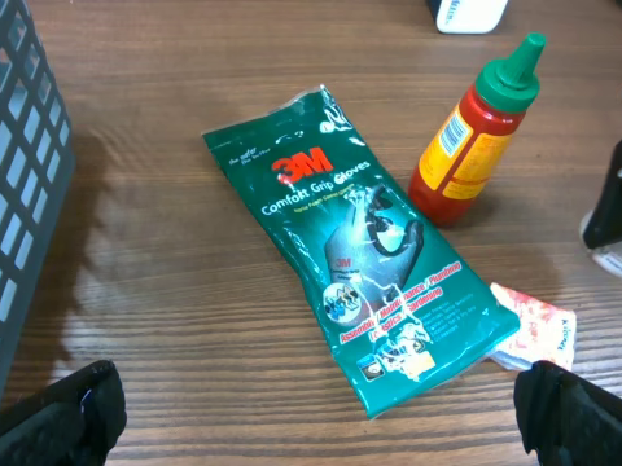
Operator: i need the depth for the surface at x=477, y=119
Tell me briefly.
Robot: About 28.8cm.
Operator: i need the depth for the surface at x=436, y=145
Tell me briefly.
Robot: About 33.5cm.
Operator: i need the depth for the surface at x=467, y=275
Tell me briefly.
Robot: About 32.9cm.
